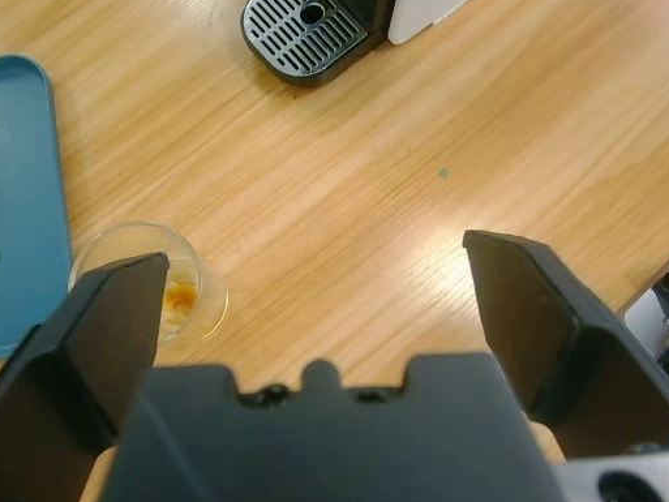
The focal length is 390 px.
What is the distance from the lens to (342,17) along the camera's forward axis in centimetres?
31.2

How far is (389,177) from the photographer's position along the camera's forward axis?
1.036ft

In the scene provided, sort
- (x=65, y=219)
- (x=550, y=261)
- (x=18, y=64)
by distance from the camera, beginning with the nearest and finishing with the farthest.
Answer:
1. (x=550, y=261)
2. (x=65, y=219)
3. (x=18, y=64)

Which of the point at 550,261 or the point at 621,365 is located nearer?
the point at 621,365

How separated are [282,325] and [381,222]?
111mm

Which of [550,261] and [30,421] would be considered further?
[550,261]

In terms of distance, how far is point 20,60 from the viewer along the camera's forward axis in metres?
0.307

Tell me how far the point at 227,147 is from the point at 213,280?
108 millimetres

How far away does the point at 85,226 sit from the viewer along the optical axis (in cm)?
29.2

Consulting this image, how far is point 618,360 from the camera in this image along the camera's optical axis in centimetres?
7.1

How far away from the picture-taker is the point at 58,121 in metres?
0.309

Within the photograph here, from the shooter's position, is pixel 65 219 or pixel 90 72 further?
pixel 90 72

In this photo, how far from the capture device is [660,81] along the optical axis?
349 millimetres

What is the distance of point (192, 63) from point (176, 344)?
9.02 inches

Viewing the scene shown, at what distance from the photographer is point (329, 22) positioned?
31.1 cm

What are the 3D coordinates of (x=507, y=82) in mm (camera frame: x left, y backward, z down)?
(-143, -340, -138)

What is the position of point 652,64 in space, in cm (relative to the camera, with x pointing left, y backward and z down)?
(-27.3, -35.2, -15.9)

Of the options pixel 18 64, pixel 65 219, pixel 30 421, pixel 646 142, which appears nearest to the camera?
pixel 30 421

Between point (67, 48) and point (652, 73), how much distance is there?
49.5 centimetres

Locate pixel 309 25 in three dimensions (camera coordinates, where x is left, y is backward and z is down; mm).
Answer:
(19, -310, -172)

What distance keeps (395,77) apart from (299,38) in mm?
84

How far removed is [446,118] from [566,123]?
0.099m

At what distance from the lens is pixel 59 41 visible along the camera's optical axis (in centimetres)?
32.3
